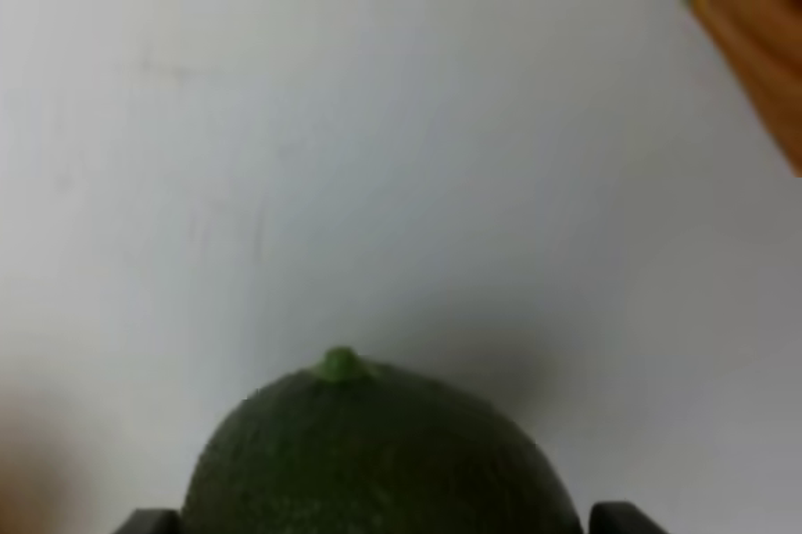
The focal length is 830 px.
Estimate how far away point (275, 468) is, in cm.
9.8
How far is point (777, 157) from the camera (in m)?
0.133
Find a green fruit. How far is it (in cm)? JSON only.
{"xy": [375, 519], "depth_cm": 9.3}
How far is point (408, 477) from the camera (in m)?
0.096
